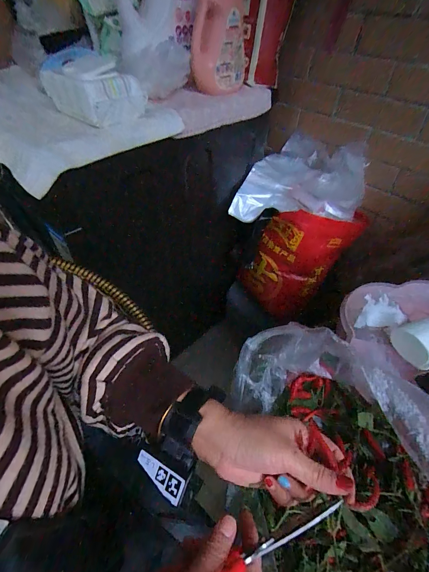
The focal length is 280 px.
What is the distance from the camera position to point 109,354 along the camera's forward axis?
0.290 meters

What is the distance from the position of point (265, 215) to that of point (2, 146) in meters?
0.559

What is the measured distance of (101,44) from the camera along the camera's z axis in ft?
2.088

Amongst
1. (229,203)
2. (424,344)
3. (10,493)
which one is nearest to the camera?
(10,493)

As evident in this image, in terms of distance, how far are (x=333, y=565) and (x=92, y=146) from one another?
1.976 ft

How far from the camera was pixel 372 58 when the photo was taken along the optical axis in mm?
599

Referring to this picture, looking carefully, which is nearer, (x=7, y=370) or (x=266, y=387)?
(x=7, y=370)

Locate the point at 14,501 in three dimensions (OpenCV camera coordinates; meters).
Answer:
(-0.119, 0.129, 0.167)

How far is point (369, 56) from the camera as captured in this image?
0.601m

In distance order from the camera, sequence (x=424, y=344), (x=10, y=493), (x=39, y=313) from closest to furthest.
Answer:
(x=10, y=493) < (x=39, y=313) < (x=424, y=344)

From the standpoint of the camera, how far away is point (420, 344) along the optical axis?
1.174 ft

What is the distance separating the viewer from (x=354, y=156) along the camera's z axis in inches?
28.55

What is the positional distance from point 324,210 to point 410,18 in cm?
36.2

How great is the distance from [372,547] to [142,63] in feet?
2.854

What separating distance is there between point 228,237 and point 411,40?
541 millimetres

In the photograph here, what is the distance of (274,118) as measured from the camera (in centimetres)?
82.7

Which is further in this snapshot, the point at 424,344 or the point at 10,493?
the point at 424,344

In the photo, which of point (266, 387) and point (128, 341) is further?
point (266, 387)

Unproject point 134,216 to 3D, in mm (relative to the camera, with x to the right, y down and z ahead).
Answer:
(-149, -130, 524)

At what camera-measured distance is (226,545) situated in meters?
0.227

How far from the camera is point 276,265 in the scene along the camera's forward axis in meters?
0.800

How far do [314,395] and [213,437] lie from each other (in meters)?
0.202

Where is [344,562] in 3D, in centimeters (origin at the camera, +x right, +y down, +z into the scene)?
(12.8, 27.4, 27.7)
